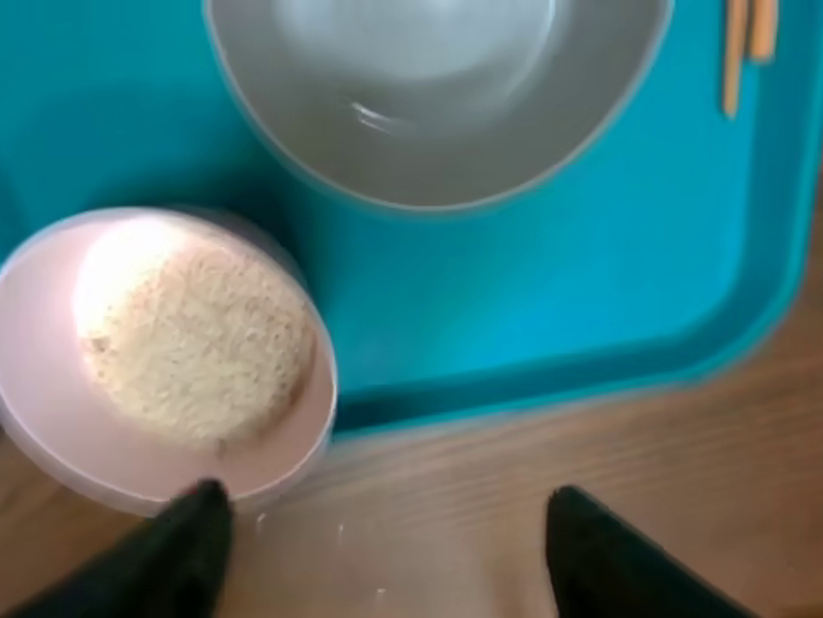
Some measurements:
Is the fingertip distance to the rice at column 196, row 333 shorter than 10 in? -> yes
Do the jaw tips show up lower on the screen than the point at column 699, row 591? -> no
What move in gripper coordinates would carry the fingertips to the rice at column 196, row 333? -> left 3.0 in, down 1.3 in, forward 4.9 in
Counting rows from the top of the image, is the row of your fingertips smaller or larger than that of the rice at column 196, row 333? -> larger
